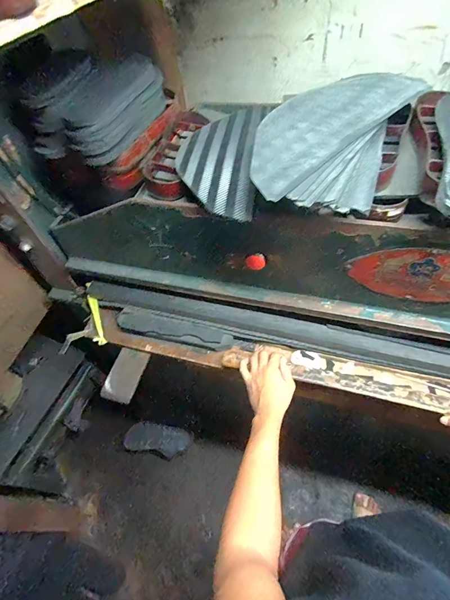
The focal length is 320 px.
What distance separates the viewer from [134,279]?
792mm

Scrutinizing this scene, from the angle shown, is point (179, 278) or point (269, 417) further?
point (179, 278)

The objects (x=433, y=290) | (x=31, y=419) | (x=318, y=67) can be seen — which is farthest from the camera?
(x=318, y=67)

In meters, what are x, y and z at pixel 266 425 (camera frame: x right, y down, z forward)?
(0.076, 0.227, 0.578)

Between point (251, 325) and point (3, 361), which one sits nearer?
point (251, 325)

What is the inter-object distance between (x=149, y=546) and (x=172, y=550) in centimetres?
10.8

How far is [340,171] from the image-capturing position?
44.6cm

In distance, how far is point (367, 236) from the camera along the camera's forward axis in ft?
1.702

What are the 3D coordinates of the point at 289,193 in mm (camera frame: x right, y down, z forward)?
(87, -143, 427)

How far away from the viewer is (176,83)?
4.990ft

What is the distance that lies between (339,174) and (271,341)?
15.74 inches

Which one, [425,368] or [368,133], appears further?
[425,368]

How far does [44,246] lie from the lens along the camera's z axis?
2.550ft

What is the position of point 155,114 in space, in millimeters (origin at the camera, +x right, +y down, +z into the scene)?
(-146, -390, 670)

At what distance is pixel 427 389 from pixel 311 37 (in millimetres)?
1431

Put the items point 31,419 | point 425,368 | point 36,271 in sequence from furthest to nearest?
point 31,419, point 36,271, point 425,368

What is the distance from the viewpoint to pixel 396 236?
1.649 feet

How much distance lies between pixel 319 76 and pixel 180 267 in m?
1.271

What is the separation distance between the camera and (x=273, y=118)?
53.4cm

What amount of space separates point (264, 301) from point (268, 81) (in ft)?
4.232

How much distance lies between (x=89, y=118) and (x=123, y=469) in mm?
1521

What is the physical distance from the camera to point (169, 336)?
0.782m

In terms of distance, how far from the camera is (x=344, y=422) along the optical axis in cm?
135.6
